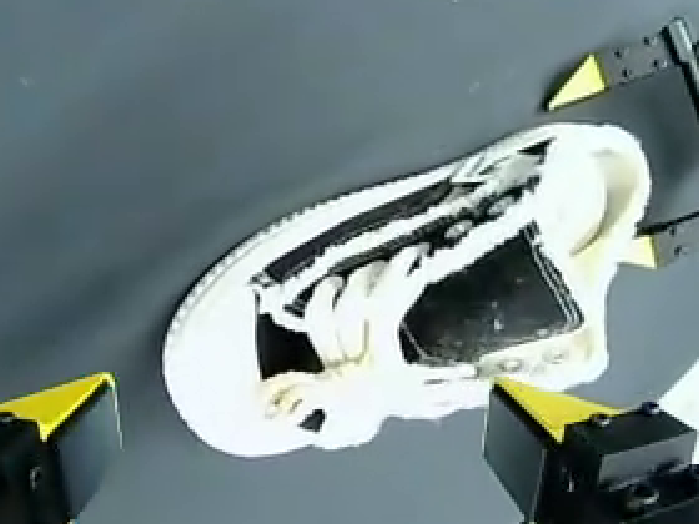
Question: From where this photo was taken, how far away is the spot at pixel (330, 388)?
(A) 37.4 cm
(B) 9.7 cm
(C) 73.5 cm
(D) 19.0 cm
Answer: D

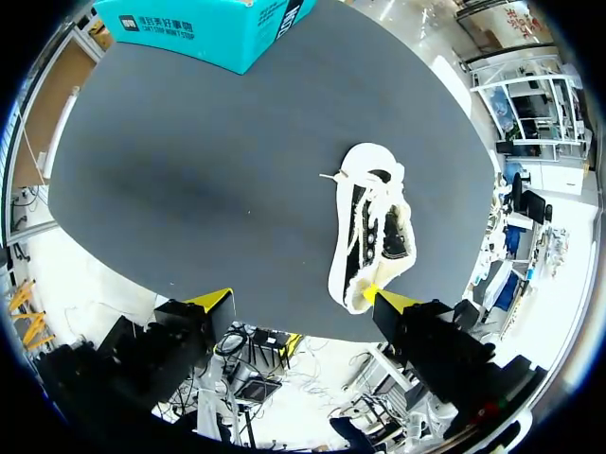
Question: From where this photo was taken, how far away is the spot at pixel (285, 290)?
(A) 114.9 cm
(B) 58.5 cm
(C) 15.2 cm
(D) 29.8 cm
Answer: D

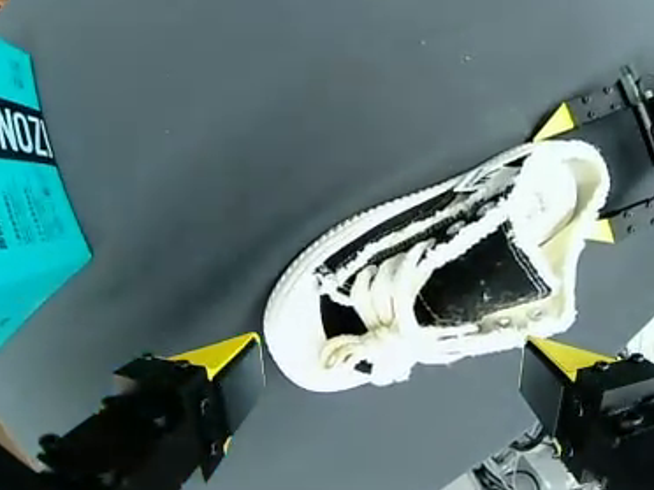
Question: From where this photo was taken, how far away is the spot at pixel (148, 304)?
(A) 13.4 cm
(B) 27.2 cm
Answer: B

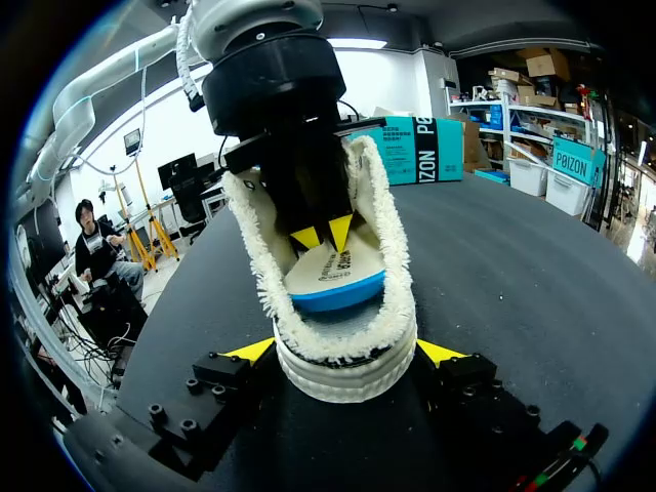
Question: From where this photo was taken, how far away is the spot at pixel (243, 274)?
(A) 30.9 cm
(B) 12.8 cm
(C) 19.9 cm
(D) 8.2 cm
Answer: C

